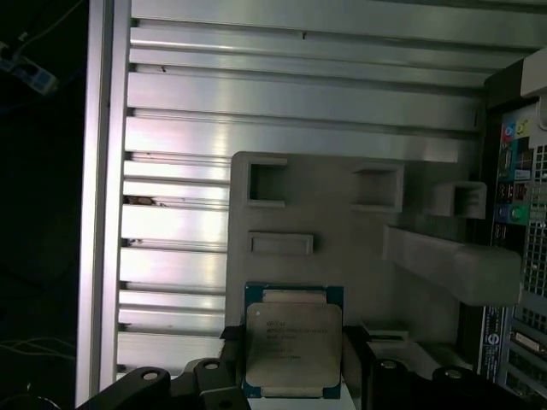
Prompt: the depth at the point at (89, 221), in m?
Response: 0.305 metres

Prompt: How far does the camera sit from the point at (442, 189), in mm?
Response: 279 millimetres

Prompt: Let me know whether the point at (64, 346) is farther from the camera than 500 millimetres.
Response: Yep

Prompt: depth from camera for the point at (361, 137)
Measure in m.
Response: 0.307 metres

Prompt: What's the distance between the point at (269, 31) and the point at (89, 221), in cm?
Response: 23.7 centimetres

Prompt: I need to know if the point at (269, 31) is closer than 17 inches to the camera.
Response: Yep

